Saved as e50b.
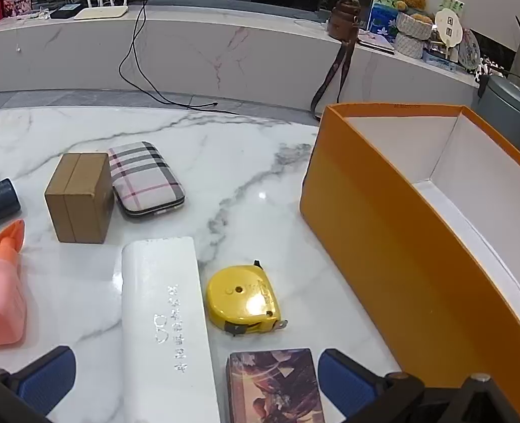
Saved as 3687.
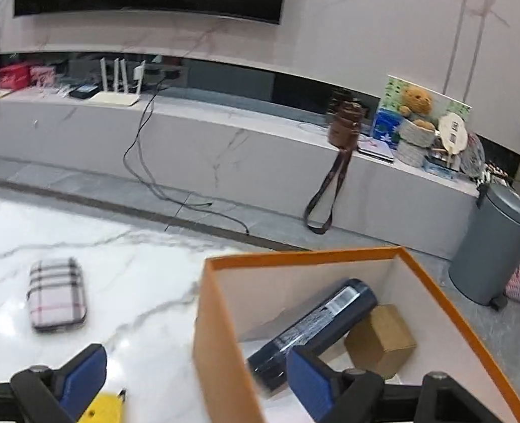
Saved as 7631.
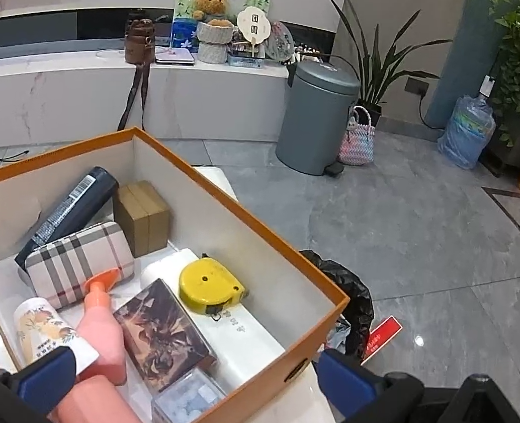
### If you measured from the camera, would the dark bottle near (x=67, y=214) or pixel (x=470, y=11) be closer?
The dark bottle near (x=67, y=214)

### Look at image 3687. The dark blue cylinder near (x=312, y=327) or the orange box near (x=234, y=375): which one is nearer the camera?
The orange box

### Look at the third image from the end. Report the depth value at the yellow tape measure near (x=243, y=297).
About 0.268 m

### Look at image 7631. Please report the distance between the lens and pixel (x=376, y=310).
About 0.982 m

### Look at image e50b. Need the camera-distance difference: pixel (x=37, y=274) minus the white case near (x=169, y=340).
About 0.048 m

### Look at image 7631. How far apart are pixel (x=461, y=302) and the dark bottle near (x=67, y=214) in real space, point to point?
About 1.188 m

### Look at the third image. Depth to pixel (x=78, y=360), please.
About 0.229 m

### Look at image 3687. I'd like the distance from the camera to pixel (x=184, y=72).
About 1.489 m

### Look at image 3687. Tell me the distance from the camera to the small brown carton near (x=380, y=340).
About 0.330 m

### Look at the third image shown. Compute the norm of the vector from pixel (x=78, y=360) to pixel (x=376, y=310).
About 0.893 m

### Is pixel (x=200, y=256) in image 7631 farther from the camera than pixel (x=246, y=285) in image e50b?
Yes

